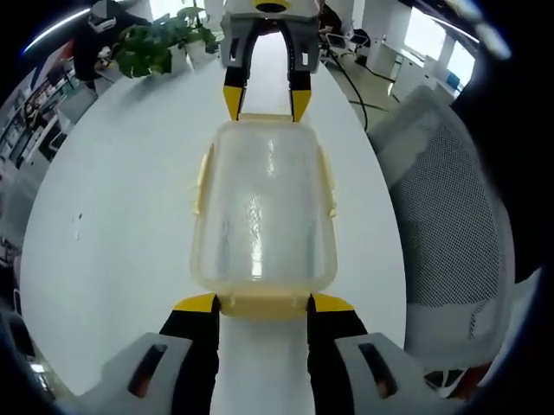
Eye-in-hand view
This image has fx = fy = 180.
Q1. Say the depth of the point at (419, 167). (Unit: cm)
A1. 23.6

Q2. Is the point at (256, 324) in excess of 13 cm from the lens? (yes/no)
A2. yes

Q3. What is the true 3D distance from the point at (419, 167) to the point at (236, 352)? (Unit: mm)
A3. 388

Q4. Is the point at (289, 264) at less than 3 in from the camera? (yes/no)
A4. no

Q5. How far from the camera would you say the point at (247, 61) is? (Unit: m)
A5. 0.141

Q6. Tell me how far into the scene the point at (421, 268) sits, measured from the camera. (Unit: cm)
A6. 20.1

